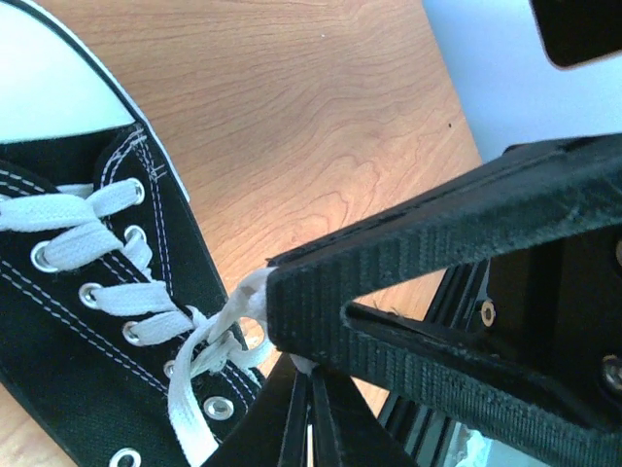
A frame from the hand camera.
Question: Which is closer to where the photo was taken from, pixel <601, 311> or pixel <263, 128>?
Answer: When pixel <601, 311> and pixel <263, 128> are compared by distance to the camera, the closer is pixel <601, 311>.

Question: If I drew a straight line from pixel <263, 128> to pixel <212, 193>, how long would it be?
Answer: Pixel <263, 128> and pixel <212, 193> are 2.4 inches apart.

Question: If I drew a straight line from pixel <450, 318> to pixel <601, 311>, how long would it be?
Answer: The distance of pixel <450, 318> from pixel <601, 311> is about 12.8 inches.

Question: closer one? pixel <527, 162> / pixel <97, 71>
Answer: Between pixel <527, 162> and pixel <97, 71>, the one closer to the camera is pixel <527, 162>.

